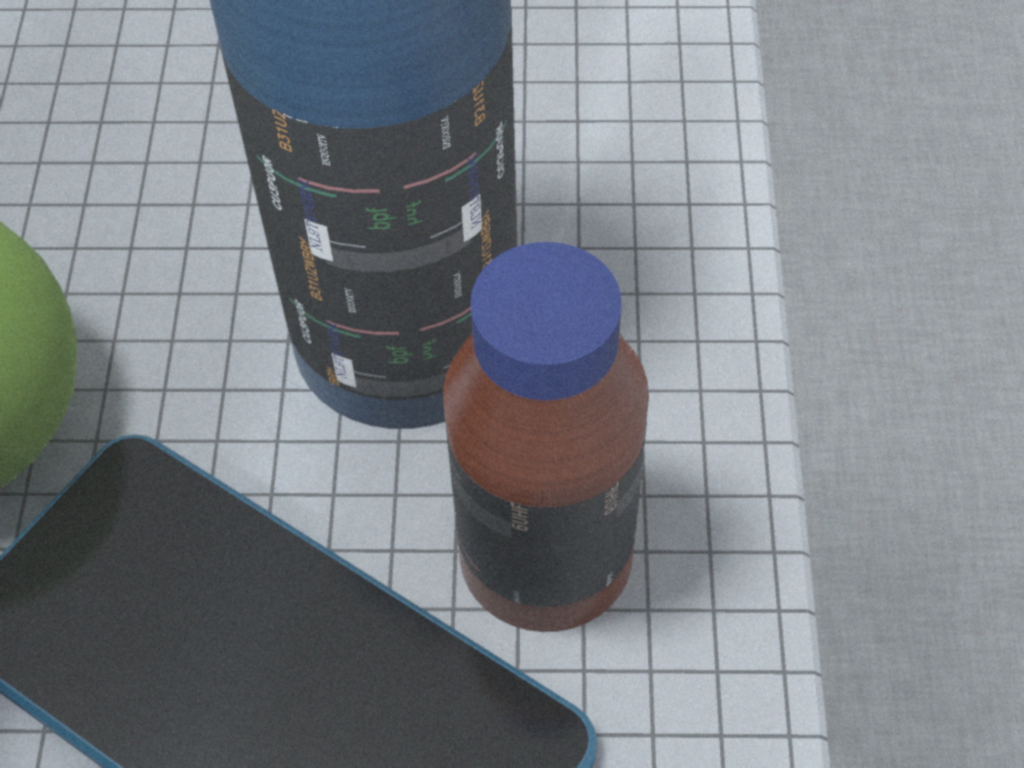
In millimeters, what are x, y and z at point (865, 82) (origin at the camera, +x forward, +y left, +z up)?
(1750, -388, 331)

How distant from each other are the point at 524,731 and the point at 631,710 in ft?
0.09

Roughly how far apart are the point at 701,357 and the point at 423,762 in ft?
0.46

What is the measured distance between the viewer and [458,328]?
0.40 m

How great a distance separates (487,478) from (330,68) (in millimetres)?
91

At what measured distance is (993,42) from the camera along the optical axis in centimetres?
177.9

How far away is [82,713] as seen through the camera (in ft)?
1.24

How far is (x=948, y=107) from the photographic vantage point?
5.669 feet

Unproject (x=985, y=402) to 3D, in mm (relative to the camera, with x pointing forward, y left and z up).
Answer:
(1524, -453, -18)

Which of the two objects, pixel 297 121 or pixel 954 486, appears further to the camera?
pixel 954 486

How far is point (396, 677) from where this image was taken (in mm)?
382

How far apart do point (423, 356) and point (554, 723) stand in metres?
0.10

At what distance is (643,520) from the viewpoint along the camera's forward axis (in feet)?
1.35

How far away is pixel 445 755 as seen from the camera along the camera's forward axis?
1.218ft

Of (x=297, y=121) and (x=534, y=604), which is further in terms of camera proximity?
(x=534, y=604)

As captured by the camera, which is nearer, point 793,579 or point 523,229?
point 793,579

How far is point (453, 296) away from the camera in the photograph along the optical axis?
15.19 inches

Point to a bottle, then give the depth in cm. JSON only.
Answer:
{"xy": [546, 439], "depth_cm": 32.6}
